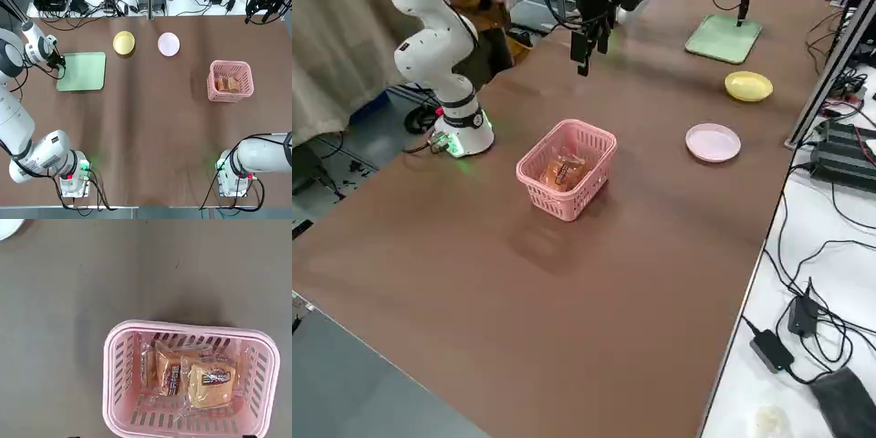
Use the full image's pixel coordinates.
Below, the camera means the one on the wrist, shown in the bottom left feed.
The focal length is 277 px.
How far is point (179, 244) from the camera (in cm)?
53.5
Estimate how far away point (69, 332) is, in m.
0.583
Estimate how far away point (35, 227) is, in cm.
53.9
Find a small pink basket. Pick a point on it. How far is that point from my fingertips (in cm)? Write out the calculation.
Where the fingertips would meet: pixel (164, 437), depth ≈ 15.6 cm
Small pink basket: pixel (117, 382), depth ≈ 47.5 cm
Forward = object depth - fingertip depth = 47.5 - 15.6 = 31.9 cm
Right of the fingertips ≈ -9.8 cm
Down from the fingertips ≈ 1.6 cm
Distance = √(forward² + right² + down²) = √(31.9² + (-9.8)² + 1.6²) = 33.4 cm
